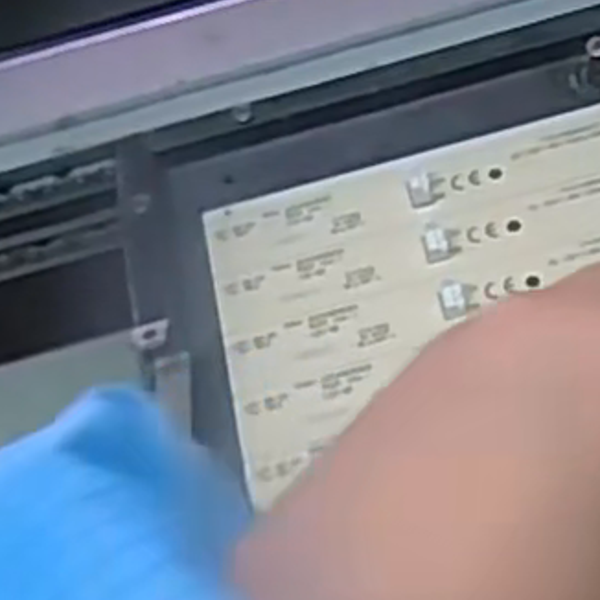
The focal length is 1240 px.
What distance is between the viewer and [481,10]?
395 millimetres

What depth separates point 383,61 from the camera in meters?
0.40

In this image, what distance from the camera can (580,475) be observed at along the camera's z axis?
8.30 inches

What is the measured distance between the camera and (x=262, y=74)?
1.317 feet

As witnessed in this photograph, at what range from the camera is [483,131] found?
380 mm

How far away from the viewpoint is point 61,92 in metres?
0.42

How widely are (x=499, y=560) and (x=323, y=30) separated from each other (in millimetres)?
242

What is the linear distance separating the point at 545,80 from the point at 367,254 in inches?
3.17

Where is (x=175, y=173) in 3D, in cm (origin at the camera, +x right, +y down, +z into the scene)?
(-3.8, -3.9, 38.8)

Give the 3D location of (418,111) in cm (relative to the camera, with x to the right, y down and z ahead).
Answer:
(3.7, -5.9, 38.6)

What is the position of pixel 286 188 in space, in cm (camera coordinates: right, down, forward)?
(-0.4, -3.5, 38.7)

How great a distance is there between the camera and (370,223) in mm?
372

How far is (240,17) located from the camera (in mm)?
420

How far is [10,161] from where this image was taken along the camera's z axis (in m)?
0.41

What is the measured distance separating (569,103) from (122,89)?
14.6 cm

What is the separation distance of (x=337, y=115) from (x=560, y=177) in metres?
0.07

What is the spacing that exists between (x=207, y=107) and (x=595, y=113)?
12.2 cm

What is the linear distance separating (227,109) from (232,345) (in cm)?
8.1
